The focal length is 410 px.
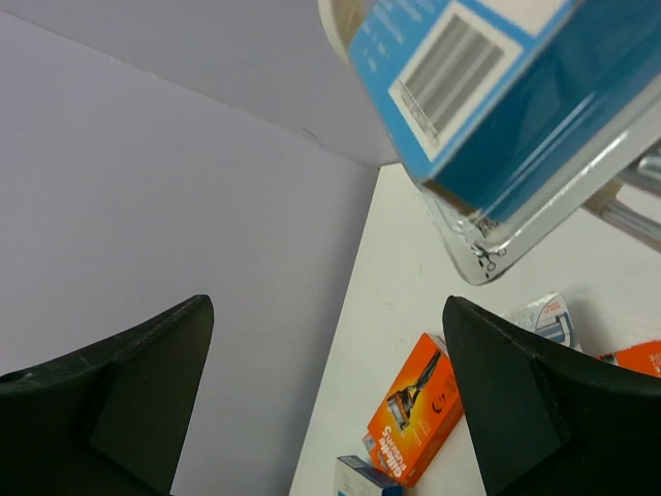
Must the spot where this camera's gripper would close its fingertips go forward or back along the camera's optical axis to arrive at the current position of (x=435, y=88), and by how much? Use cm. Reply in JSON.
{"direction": "back", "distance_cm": 6.1}

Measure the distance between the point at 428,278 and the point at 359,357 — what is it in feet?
0.634

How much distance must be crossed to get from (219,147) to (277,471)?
636mm

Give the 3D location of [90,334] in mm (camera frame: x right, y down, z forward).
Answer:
(-376, 139, 637)

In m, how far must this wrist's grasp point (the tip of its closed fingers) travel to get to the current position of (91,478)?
0.088

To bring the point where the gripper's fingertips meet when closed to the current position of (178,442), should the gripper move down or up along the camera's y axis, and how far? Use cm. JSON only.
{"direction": "down", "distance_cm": 3.8}

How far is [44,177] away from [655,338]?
30.24 inches

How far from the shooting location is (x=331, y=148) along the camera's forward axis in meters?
0.799

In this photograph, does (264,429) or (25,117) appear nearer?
(25,117)

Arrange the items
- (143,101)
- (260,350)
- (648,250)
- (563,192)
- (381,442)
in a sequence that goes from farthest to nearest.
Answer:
(260,350) > (143,101) > (381,442) > (648,250) > (563,192)

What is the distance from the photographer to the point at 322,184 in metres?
0.808

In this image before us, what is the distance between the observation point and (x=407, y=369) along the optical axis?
56.4 centimetres

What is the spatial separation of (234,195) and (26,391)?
2.254 feet

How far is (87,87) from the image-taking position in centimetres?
61.2

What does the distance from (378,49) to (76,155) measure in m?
0.641

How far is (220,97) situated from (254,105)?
0.194 feet

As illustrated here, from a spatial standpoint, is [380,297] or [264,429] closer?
[380,297]

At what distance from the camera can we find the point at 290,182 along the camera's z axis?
0.775 metres

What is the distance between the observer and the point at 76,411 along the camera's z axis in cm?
7.1

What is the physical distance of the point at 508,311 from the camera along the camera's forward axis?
440 mm

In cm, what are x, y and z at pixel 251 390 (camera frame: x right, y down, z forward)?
(-14.5, 27.2, 76.8)

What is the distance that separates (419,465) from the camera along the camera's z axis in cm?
51.2

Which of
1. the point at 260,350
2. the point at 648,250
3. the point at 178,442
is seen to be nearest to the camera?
the point at 178,442

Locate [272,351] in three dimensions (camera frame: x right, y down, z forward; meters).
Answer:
(-0.108, 0.203, 0.783)

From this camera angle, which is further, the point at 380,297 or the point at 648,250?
the point at 380,297

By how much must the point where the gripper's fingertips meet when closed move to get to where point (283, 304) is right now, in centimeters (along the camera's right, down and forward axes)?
(-8.4, 9.3, 63.7)

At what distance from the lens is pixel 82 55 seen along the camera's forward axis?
0.606 m
